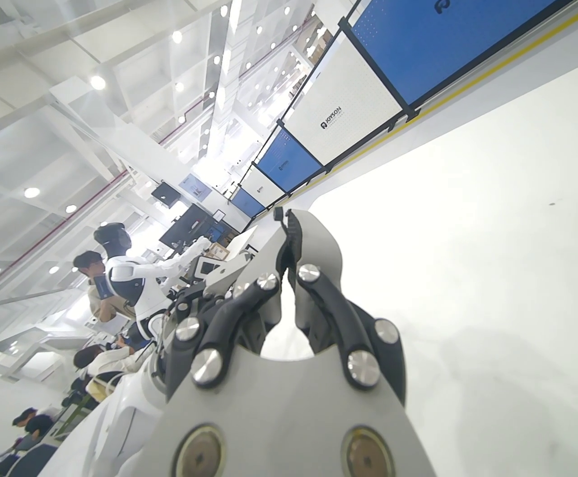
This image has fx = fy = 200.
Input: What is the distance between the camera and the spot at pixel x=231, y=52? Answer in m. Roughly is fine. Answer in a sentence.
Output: It's about 4.1 metres away.
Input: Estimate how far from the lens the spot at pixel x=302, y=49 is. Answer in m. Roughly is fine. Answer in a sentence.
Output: It's roughly 5.1 metres from the lens.
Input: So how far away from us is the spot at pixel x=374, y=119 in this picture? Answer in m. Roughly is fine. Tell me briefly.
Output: 2.4 metres, roughly.
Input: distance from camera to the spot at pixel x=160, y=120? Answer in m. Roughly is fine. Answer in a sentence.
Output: That's 3.9 metres.
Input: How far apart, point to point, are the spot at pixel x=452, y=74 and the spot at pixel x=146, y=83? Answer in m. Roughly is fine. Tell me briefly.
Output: roughly 4.4 metres
